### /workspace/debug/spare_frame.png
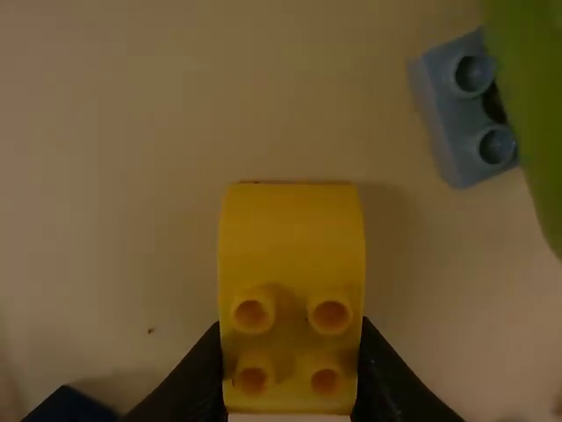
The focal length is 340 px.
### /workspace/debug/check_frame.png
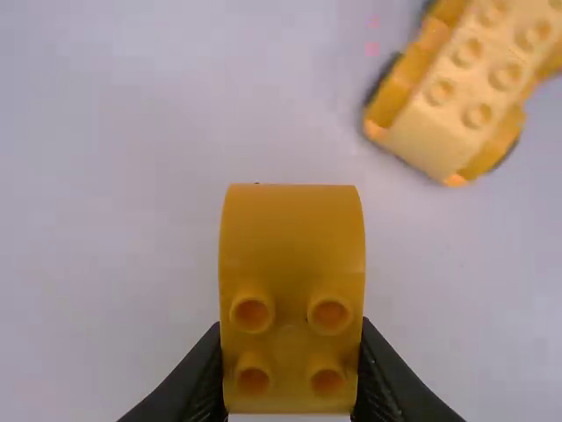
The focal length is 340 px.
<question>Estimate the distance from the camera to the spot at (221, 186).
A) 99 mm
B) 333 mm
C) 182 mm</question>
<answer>C</answer>
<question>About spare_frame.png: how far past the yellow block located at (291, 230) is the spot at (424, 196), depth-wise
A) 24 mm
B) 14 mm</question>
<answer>A</answer>
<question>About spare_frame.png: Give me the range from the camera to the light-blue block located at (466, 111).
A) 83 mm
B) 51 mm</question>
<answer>A</answer>
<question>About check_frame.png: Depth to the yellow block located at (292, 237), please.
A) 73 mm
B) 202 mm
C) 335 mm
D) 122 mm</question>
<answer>A</answer>
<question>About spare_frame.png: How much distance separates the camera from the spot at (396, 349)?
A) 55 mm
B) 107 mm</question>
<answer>B</answer>
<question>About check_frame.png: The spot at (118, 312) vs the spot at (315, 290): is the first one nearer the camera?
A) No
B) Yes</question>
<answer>A</answer>
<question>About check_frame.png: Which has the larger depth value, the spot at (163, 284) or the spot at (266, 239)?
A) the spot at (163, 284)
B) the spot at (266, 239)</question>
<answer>A</answer>
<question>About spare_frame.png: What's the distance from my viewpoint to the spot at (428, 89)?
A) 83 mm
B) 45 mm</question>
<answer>A</answer>
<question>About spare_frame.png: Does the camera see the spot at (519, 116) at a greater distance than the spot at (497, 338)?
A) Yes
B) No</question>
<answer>B</answer>
